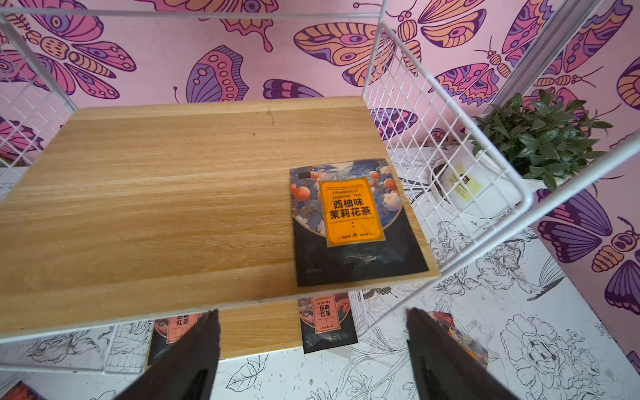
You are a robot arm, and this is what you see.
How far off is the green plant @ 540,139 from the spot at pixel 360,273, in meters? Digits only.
0.372

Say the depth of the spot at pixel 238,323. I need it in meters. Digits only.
0.330

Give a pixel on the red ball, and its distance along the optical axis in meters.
Not in frame.

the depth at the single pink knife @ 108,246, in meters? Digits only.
Not found.

